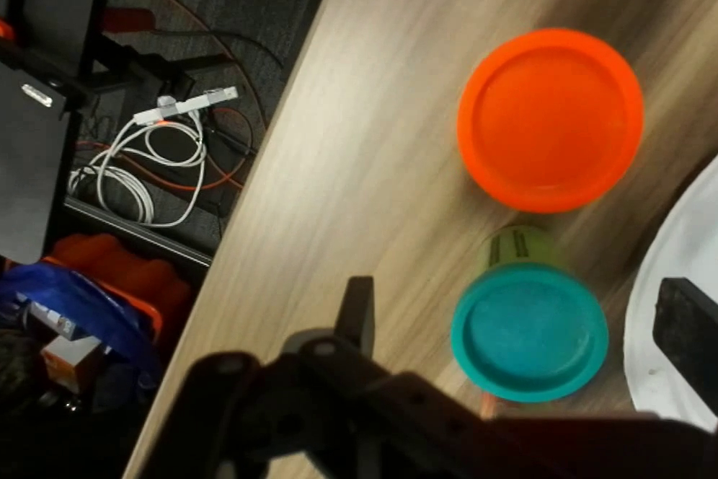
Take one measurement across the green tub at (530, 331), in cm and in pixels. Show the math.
Physical size: about 4.9 cm
Edge pixels: (461, 365), (577, 281)
Size in the image = sqrt((577 - 461)^2 + (365 - 281)^2) = 143 px
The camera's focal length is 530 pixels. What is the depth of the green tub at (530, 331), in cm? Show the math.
Depth = focal length * physical size / size in the image = 530 * 4.9 / 143 = 18.2 cm
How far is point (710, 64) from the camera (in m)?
0.18
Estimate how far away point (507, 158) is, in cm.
15.4
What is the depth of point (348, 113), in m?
0.21
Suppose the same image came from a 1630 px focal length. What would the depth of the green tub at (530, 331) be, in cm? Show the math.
Depth = focal length * physical size / size in the image = 1630 * 4.9 / 143 = 55.9 cm
